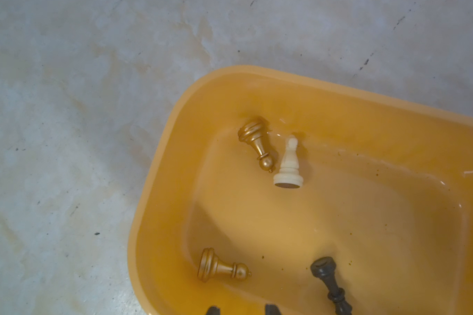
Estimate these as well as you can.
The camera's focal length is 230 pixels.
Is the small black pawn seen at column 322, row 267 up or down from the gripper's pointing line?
down

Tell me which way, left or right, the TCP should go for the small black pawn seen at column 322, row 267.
right

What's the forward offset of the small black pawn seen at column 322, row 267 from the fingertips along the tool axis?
2.8 inches

